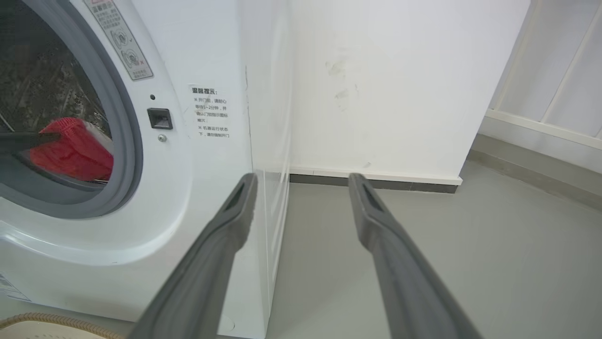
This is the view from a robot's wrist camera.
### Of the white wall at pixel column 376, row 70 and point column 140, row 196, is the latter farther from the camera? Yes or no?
No.

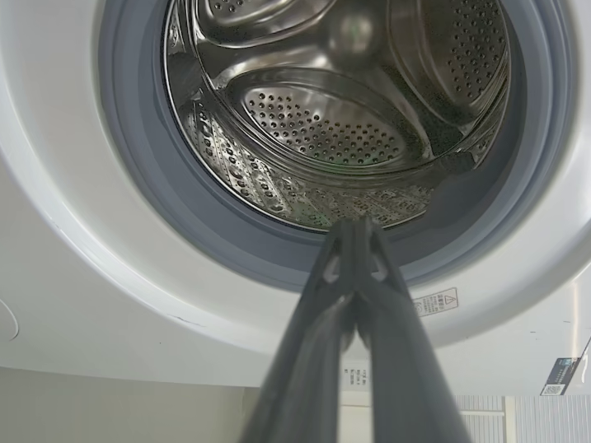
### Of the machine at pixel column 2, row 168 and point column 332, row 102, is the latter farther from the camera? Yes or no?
Yes.

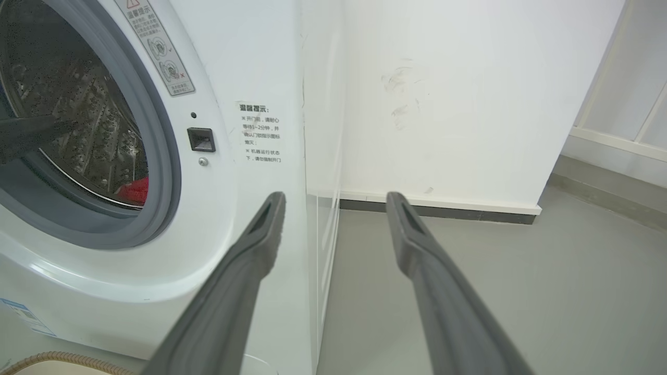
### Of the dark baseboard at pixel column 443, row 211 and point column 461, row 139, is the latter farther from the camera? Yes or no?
No.

